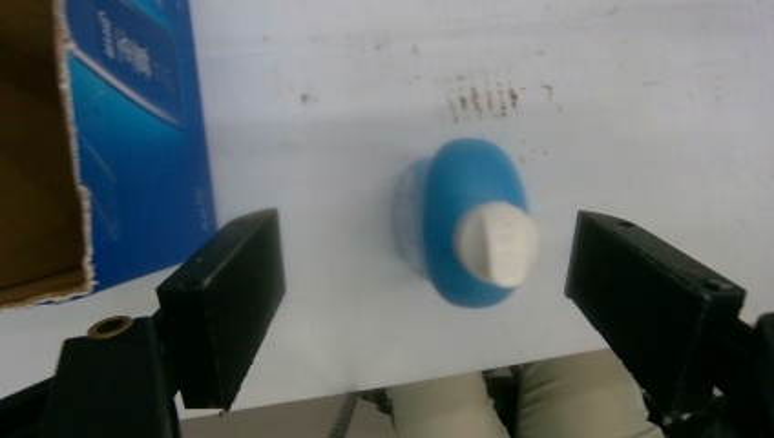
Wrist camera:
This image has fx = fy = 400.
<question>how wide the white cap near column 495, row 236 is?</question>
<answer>My estimate is 32mm.</answer>
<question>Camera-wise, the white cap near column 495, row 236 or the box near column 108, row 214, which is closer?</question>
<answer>The white cap, I think.</answer>
